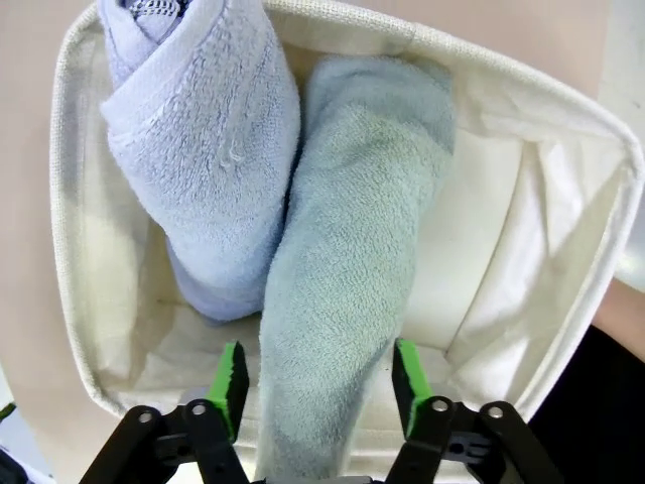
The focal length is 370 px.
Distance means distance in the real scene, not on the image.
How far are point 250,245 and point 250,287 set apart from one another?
0.145ft

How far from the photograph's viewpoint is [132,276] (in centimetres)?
18.8

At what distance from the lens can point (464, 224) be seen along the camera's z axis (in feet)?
0.858

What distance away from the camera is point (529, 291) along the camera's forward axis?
0.239 metres

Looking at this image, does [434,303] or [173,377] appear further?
[434,303]

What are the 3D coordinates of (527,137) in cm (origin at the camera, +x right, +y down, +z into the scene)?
(12.8, -7.0, 19.7)

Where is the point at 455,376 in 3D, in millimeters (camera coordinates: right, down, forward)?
(100, 96, 254)

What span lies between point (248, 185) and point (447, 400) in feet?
0.350

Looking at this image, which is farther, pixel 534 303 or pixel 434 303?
pixel 434 303

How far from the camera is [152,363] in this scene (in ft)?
0.707

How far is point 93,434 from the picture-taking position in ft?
1.245

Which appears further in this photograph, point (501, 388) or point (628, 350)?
point (628, 350)

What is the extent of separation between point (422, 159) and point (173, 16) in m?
0.115

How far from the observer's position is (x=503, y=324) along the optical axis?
0.255 meters

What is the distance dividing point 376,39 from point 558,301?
0.191m

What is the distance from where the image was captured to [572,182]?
18.8 cm

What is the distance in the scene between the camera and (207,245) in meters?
0.163
